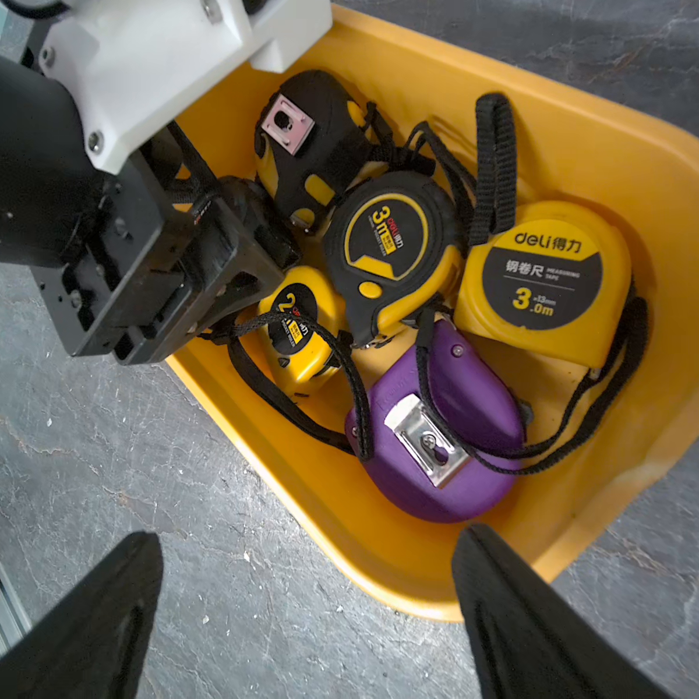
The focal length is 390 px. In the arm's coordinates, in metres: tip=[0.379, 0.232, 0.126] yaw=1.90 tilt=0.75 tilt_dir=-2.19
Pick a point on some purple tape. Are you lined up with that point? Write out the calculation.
Purple tape: pixel (438, 435)
Going straight down, the gripper lands at: (402, 488)
Error right in the picture ≈ 0.017 m
Error up in the picture ≈ 0.022 m
Picture right, in the arm's axes = (cos(yaw), sin(yaw)) = (cos(1.90), sin(1.90)) = (-0.323, 0.946)
Picture up, in the arm's axes = (-sin(yaw), cos(yaw)) = (-0.946, -0.323)
Move = error right × picture right + error up × picture up = 0.017 × (-0.323, 0.946) + 0.022 × (-0.946, -0.323) = (-0.026, 0.009) m
New position = tip + move = (0.379, 0.232) + (-0.026, 0.009) = (0.353, 0.241) m
Length of the move = √((-0.026)² + 0.009²) = 0.028 m
Lined up (within 0.02 m)? 0.028 ≥ 0.02, so no
